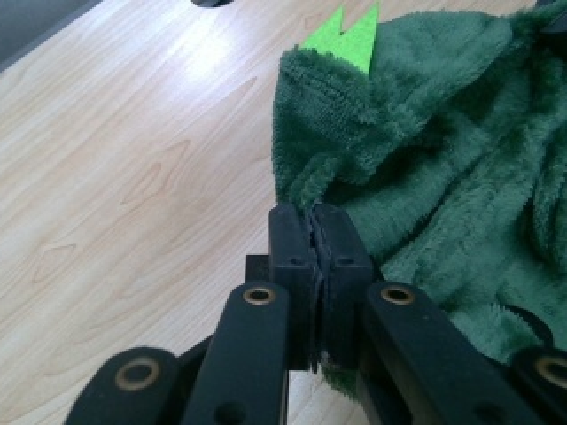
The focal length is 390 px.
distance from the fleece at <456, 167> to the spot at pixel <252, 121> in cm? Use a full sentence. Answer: As the crow flies, the fleece at <456, 167> to the spot at pixel <252, 121> is 15 centimetres.
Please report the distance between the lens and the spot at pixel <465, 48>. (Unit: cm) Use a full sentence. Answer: The spot at pixel <465, 48> is at a depth of 13 centimetres.
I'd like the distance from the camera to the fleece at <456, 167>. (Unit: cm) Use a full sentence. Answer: The distance from the camera to the fleece at <456, 167> comes out to 15 centimetres.
